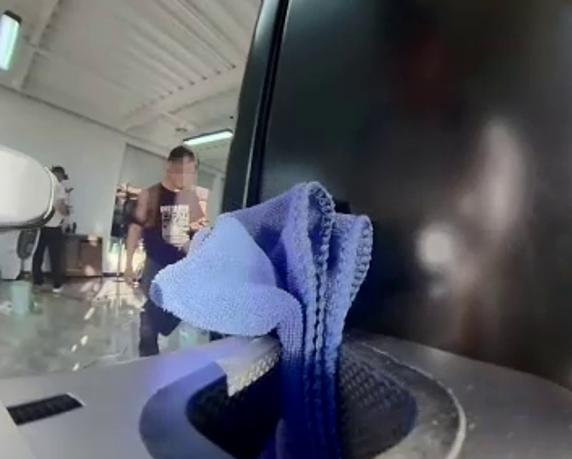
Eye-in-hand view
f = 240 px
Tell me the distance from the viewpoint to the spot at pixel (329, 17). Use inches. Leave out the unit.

4.9

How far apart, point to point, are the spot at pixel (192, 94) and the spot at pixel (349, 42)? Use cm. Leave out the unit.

358.1

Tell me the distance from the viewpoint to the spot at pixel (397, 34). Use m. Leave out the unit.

0.103

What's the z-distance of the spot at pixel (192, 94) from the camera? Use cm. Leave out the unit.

296.3

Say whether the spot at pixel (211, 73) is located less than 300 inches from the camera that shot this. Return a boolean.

true

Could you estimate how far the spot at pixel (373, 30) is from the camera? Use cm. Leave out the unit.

11.1

